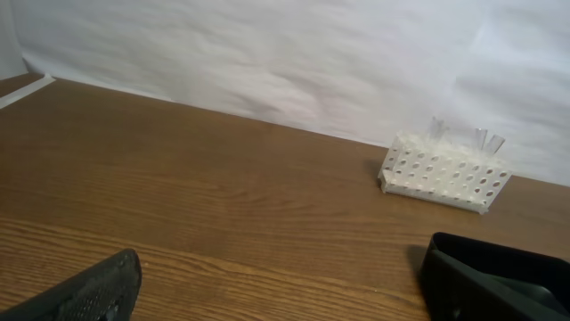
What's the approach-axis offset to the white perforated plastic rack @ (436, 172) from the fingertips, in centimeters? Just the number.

34

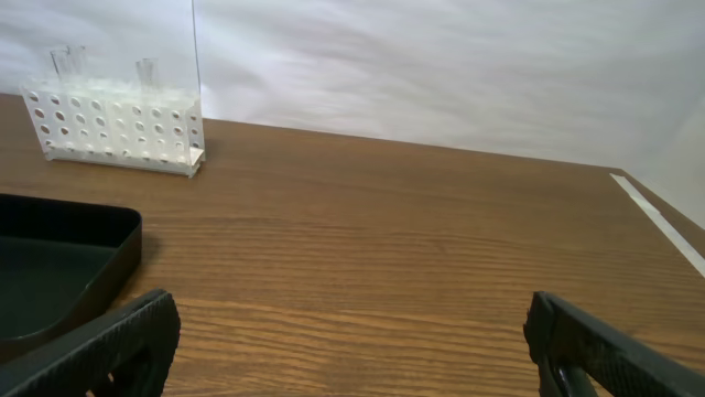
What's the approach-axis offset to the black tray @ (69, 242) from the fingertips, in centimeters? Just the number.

19

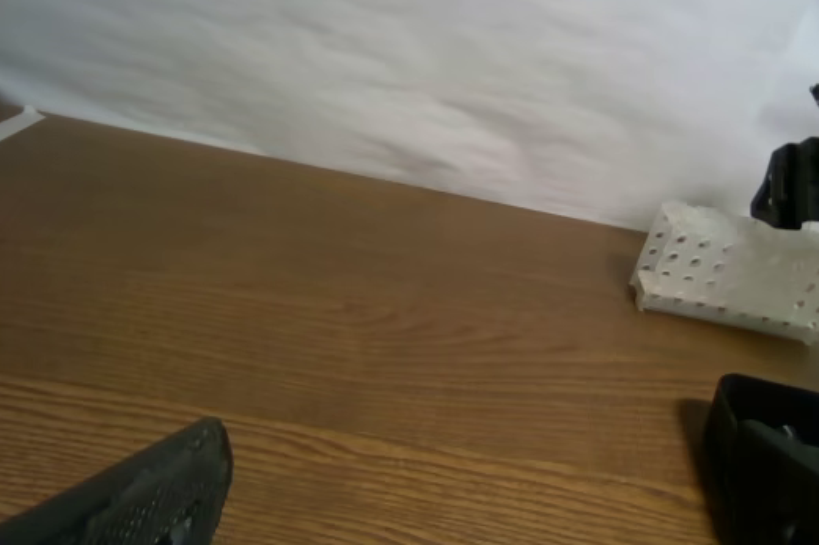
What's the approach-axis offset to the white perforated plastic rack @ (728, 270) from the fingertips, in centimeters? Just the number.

35

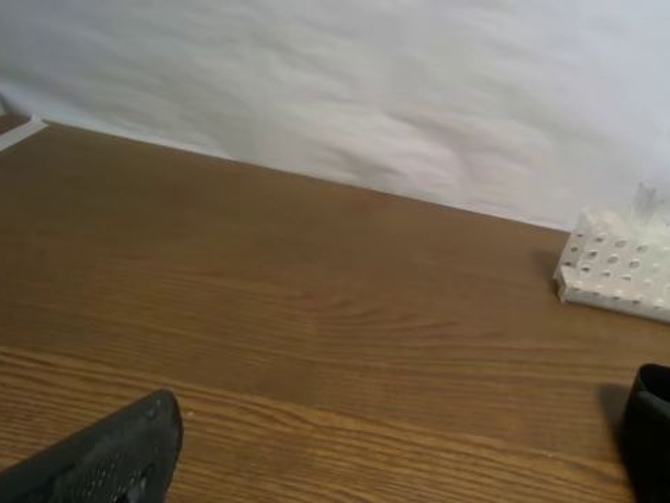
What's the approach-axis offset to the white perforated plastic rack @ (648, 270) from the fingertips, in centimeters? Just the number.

34

